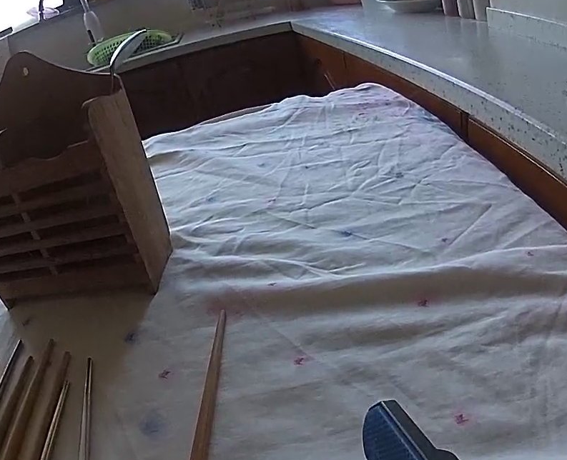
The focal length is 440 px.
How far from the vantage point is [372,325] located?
23.9 cm

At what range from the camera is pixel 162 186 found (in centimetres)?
44.8

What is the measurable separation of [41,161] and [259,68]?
44.67 inches

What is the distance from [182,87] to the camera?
50.04 inches

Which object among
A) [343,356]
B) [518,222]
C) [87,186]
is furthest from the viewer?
[518,222]

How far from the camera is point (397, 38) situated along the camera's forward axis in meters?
0.69

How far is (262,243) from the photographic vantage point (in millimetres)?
321

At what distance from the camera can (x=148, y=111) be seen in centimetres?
128.7

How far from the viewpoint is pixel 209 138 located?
1.776ft

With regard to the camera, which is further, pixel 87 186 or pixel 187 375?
pixel 87 186

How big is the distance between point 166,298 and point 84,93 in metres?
0.16

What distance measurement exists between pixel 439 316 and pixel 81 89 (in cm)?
27.5

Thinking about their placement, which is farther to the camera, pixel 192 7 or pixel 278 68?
pixel 192 7

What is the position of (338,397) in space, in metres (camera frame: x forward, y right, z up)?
(0.202, 0.029, -0.079)

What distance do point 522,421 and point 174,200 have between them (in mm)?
346

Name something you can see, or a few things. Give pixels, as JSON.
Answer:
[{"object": "spoon", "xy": [127, 46]}]

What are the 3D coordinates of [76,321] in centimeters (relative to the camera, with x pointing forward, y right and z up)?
(27.9, -14.3, -6.3)

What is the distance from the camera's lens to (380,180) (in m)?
0.38
